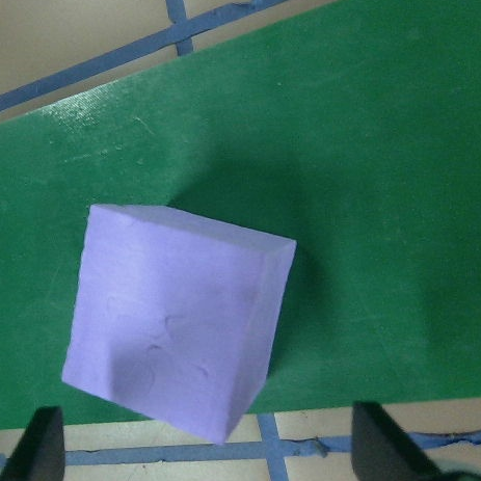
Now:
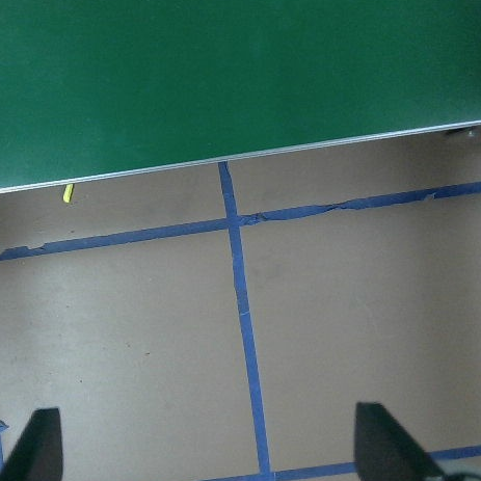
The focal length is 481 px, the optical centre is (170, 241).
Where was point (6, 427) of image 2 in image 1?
out of view
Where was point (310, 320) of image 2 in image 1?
out of view
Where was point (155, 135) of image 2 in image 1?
hidden
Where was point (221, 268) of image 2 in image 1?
out of view
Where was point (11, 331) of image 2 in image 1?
out of view
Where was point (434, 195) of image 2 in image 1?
out of view
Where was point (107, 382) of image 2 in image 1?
out of view
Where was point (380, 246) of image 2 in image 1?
out of view
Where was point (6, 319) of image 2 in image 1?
out of view
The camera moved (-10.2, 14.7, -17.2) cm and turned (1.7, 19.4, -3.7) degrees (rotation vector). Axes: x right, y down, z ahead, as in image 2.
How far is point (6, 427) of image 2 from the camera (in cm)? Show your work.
Match in image 1: out of view, so can't triangulate
Estimated depth: about 45.9 cm
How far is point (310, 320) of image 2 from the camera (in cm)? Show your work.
Match in image 1: out of view, so can't triangulate
Estimated depth: about 45.0 cm
